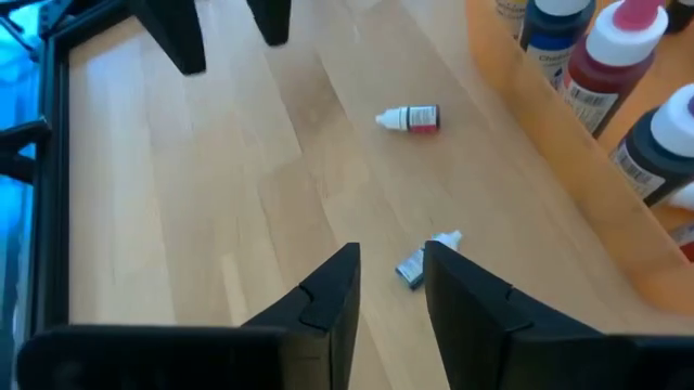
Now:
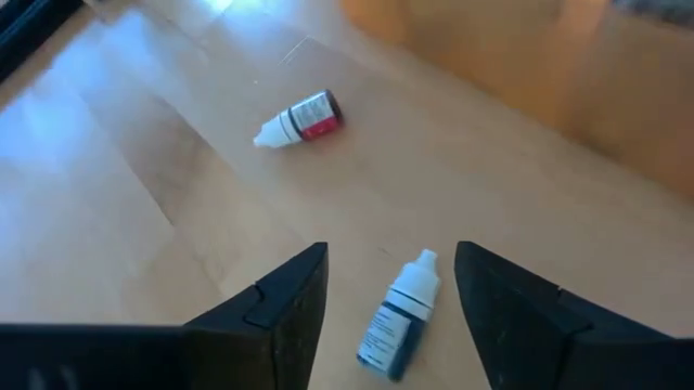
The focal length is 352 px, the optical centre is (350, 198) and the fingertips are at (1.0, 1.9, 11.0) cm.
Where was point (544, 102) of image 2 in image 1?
[568, 176]
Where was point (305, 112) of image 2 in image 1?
[418, 115]
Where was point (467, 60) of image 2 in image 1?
[535, 129]
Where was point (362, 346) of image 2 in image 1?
[401, 265]
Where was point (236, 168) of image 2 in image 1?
[357, 130]
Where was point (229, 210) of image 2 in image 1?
[343, 156]
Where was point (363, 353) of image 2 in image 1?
[401, 269]
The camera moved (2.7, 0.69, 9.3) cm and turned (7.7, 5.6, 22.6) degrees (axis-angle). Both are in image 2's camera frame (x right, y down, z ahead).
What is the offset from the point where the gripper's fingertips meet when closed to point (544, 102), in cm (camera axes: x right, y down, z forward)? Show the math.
Match in image 1: (568, 176)
Lens distortion: small
Without the rotation = (568, 176) rotated by (-7.7, -5.6, -22.6) degrees = (507, 152)
Shift in y = 152 − 102 = 50 px
Pixels from centre = 152 − 198 = -46 px
Depth = (focal length × move down − pixels from centre × move ahead) / shift = (352 × 0.69 − (-46) × 9.3) / 50 = (242.88 − (-427.8)) / 50 = 670.68 / 50 = 13.4 cm
Right of the camera = (x − centre x) × depth / focal length = (544 − 350) × 13.4 / 352 = 7.4 cm
Down from the camera = (y − centre y) × depth / focal length = (102 − 198) × 13.4 / 352 = -3.7 cm
Offset = (right, down, depth) − fingertips = (7.4, -3.7, 13.4) − (1.0, 1.9, 11.0) = (6.4, -5.6, 2.4) cm
Is that point where the fingertips would close? no
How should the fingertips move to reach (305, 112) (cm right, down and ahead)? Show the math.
Match in image 1: (418, 115)
Lens distortion: small
Without the rotation = (418, 115) rotated by (-7.7, -5.6, -22.6) degrees = (356, 151)
Shift in x = 356 − 305 = 51 px
Pixels from centre = 356 − 350 = 6 px
Depth = (focal length × move right − pixels from centre × move ahead) / shift = (352 × 2.7 − 6 × 9.3) / 51 = (950.4 − 55.8) / 51 = 894.6 / 51 = 17.5 cm
Right of the camera = (x − centre x) × depth / focal length = (305 − 350) × 17.5 / 352 = -2.2 cm
Down from the camera = (y − centre y) × depth / focal length = (112 − 198) × 17.5 / 352 = -4.3 cm
Offset = (right, down, depth) − fingertips = (-2.2, -4.3, 17.5) − (1.0, 1.9, 11.0) = (-3.2, -6.2, 6.5) cm
Is that point where the fingertips would close? no
